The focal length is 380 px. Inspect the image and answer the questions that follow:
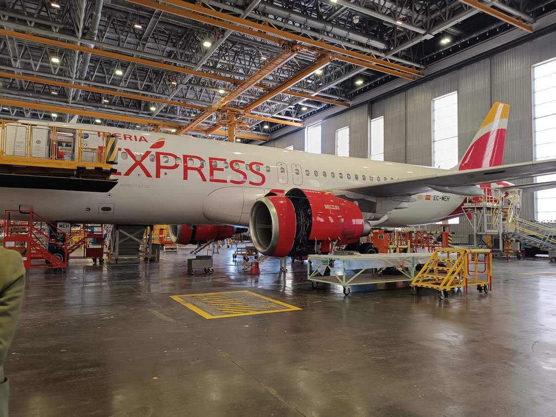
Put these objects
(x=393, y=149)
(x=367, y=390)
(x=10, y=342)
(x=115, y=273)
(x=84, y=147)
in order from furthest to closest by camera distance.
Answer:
(x=393, y=149)
(x=115, y=273)
(x=84, y=147)
(x=367, y=390)
(x=10, y=342)

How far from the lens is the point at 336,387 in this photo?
3.29 metres

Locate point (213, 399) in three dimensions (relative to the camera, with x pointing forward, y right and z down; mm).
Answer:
(3021, -515, 1522)

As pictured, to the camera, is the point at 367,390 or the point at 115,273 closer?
the point at 367,390

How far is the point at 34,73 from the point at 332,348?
2336 cm

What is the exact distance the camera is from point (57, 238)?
1179 centimetres

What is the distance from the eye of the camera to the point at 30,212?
365 inches

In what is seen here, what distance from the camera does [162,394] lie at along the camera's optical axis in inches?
122

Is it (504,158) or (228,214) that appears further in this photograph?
(504,158)

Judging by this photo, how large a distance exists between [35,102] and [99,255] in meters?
18.6

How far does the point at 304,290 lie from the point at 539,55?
722 inches

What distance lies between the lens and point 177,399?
3.01 m

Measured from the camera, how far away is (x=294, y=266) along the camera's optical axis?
1442cm

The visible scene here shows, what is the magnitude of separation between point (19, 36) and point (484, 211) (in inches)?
879

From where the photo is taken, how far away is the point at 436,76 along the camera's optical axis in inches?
928

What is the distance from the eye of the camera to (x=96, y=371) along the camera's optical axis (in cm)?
357

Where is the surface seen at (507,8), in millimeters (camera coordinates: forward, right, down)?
(16672, 10070, -8787)

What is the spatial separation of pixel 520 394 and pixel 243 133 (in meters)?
38.8

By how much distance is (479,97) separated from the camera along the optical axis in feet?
69.7

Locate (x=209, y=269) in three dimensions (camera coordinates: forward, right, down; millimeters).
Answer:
(11648, -2113, 1871)

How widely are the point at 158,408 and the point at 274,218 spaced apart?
5702 mm

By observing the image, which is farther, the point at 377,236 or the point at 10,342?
the point at 377,236

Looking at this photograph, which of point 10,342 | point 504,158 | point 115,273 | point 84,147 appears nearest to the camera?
point 10,342
